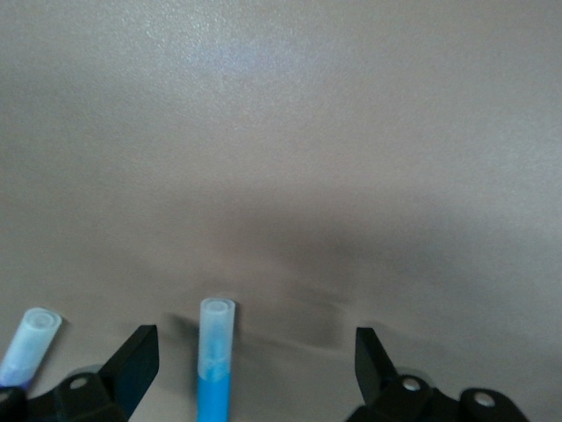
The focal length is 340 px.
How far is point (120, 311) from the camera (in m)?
0.16
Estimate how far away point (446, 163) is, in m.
0.14
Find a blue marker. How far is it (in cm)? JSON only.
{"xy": [213, 360], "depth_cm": 15.7}
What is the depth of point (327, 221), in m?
0.15
